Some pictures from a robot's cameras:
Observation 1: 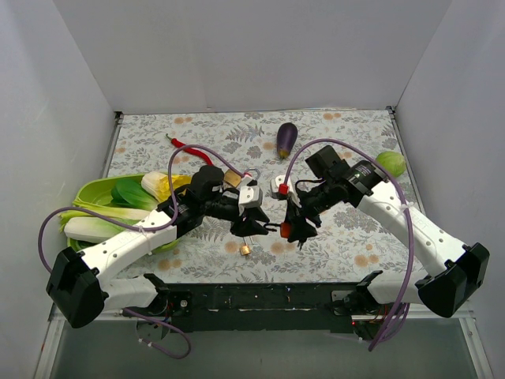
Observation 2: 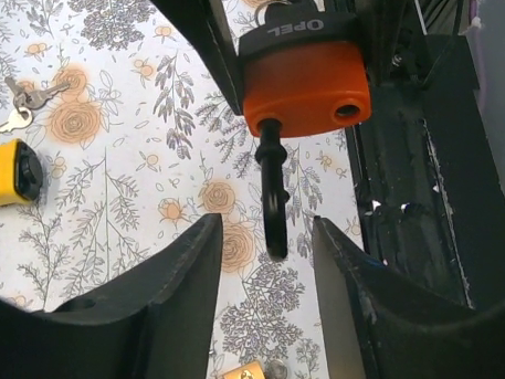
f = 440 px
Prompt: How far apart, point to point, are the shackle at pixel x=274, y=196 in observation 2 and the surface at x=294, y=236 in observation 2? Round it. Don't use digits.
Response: twenty-two centimetres

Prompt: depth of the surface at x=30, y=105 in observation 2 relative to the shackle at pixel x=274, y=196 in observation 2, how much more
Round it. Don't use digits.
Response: twenty-four centimetres

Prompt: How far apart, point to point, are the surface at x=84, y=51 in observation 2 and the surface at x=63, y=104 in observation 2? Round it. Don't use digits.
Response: six centimetres

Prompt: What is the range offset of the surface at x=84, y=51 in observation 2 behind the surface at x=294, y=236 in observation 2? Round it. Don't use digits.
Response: five centimetres

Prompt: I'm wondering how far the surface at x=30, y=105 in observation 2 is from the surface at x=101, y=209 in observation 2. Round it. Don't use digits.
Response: twelve centimetres

